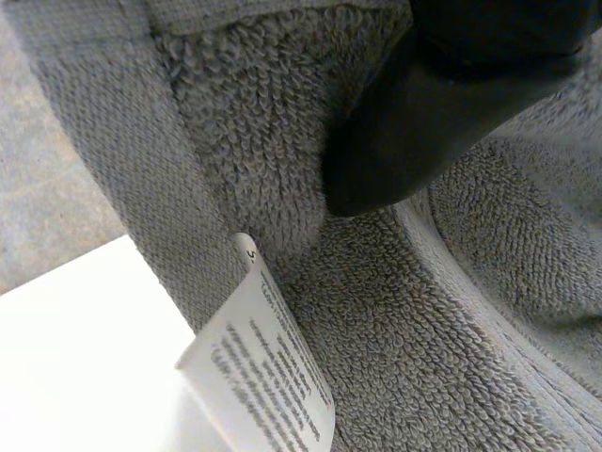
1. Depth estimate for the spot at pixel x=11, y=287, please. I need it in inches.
21.0 inches
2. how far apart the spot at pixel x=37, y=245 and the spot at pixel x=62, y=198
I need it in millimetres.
78 millimetres
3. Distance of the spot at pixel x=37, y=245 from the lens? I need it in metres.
0.536 metres
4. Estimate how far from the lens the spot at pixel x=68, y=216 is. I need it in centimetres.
54.7 centimetres
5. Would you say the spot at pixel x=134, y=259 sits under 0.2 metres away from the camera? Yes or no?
no
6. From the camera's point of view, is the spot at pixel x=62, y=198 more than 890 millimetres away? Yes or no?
no
